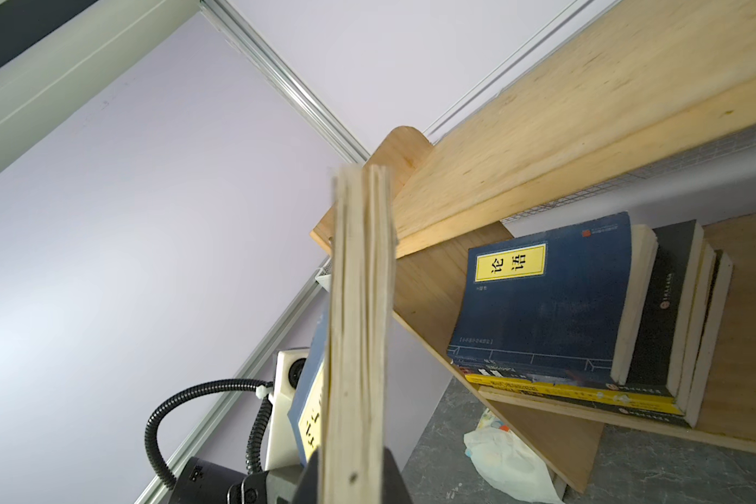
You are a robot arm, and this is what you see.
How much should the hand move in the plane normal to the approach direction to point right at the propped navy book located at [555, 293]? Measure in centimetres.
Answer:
19.4 right, 9.0 down
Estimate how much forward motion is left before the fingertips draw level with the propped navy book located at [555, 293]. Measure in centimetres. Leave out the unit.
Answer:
22.6
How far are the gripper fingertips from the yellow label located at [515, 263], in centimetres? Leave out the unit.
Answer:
35.1
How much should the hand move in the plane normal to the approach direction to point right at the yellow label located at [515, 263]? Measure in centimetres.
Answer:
18.2 right, 9.3 down
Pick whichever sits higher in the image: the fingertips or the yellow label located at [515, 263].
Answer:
the yellow label located at [515, 263]
